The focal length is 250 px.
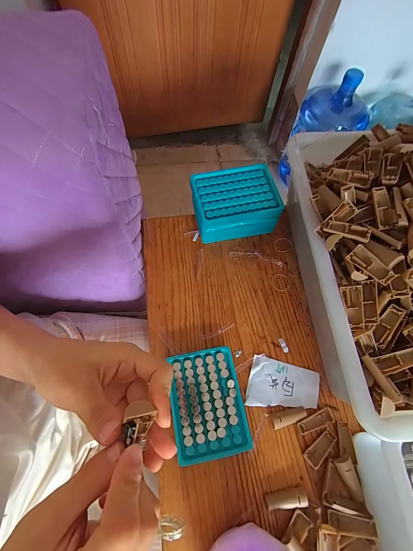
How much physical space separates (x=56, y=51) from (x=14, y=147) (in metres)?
0.11

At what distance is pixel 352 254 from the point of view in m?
0.29

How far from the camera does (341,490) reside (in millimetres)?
312

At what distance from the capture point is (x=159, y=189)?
3.719 ft

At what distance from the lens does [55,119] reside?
0.23 meters

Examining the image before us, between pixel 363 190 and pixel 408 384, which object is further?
pixel 363 190

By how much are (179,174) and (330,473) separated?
3.680 ft

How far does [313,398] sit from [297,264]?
212 mm

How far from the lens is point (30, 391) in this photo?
0.31m

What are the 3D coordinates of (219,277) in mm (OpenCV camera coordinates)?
(22, 5, 432)

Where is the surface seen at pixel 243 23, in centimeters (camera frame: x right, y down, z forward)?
(12.2, -84.5, 88.9)

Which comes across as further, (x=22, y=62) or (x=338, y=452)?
(x=338, y=452)

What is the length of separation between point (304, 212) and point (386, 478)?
342 mm

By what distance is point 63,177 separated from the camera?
0.808 feet

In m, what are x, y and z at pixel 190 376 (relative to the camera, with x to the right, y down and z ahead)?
(-0.023, 0.141, 0.347)

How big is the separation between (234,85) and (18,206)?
3.799ft

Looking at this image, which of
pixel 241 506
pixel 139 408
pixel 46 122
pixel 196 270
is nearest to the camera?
pixel 139 408

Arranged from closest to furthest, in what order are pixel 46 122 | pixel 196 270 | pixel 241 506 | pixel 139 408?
1. pixel 139 408
2. pixel 46 122
3. pixel 241 506
4. pixel 196 270

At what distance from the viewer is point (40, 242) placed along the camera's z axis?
310 mm

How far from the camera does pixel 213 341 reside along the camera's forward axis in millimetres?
387

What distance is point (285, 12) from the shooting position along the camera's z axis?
2.961 feet

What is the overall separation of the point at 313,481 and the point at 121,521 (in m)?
0.31

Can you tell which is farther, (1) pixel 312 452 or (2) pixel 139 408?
(1) pixel 312 452
